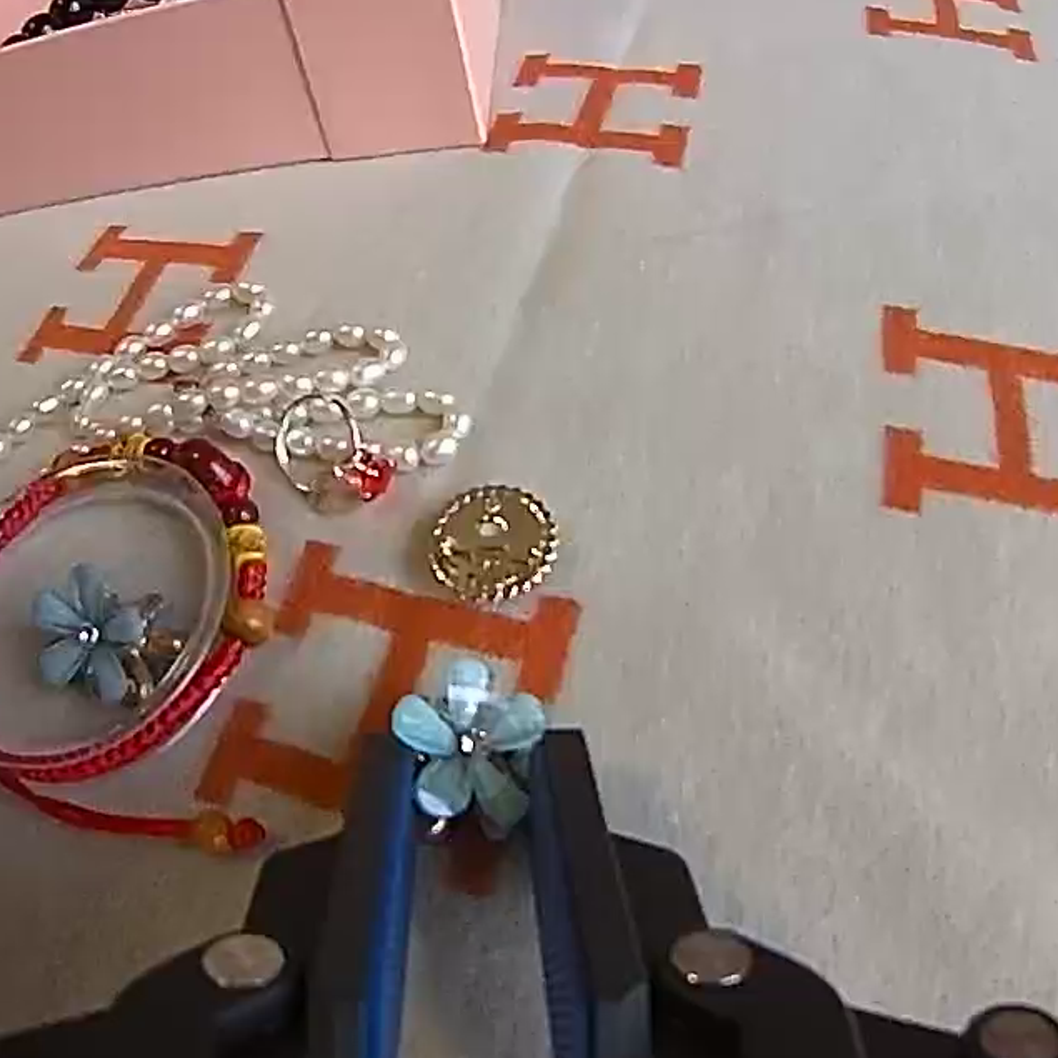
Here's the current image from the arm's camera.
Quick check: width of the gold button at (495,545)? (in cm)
around 2.0 centimeters

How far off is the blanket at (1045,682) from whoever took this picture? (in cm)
around 12.4 centimeters

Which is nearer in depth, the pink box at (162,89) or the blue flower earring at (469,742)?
the blue flower earring

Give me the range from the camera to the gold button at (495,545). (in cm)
around 15.0 centimeters

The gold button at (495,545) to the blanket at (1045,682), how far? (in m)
around 0.083 meters

